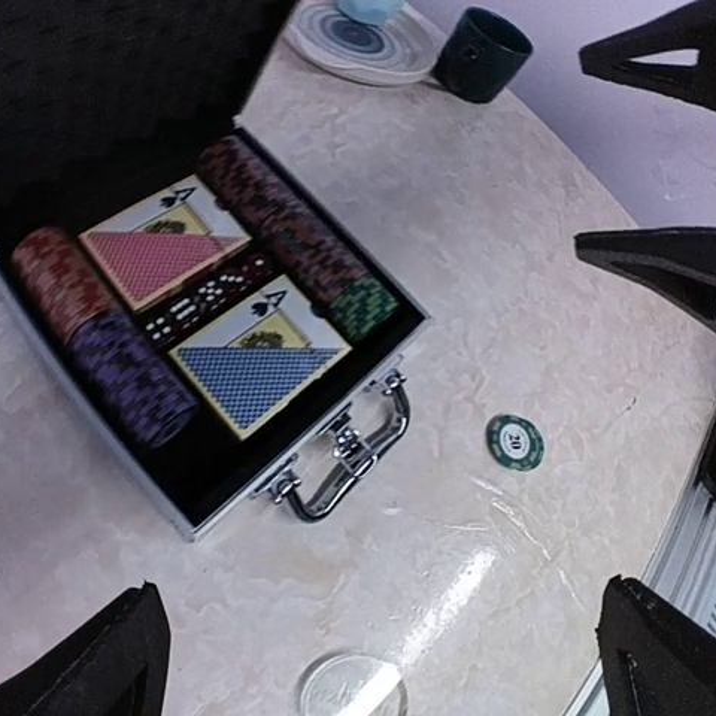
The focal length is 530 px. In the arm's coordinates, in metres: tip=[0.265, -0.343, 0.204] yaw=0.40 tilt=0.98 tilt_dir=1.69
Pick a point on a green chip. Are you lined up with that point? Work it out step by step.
Green chip: pixel (516, 446)
Spot straight below the gripper: (245, 610)
Offset right in the image ≈ 0.186 m
Offset up in the image ≈ 0.110 m
Image right, in the arm's axes = (cos(yaw), sin(yaw)) = (cos(0.40), sin(0.40)) = (0.921, 0.389)
Image up, in the arm's axes = (-sin(yaw), cos(yaw)) = (-0.389, 0.921)
Move = offset right × image right + offset up × image up = 0.186 × (0.921, 0.389) + 0.110 × (-0.389, 0.921) = (0.129, 0.174) m
Target = tip + move = (0.265, -0.343) + (0.129, 0.174) = (0.394, -0.169) m
Length of the move = √(0.129² + 0.174²) = 0.217 m
Lined up (within 0.02 m)? 0.217 ≥ 0.02, so no
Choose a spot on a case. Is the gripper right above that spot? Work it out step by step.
Case: pixel (82, 105)
Spot straight below the gripper: (245, 610)
Offset right in the image ≈ -0.129 m
Offset up in the image ≈ 0.229 m
Image right, in the arm's axes = (cos(yaw), sin(yaw)) = (cos(0.40), sin(0.40)) = (0.921, 0.389)
Image up, in the arm's axes = (-sin(yaw), cos(yaw)) = (-0.389, 0.921)
Move = offset right × image right + offset up × image up = -0.129 × (0.921, 0.389) + 0.229 × (-0.389, 0.921) = (-0.208, 0.161) m
Target = tip + move = (0.265, -0.343) + (-0.208, 0.161) = (0.057, -0.182) m
Length of the move = √((-0.208)² + 0.161²) = 0.263 m
Lined up (within 0.02 m)? 0.263 ≥ 0.02, so no
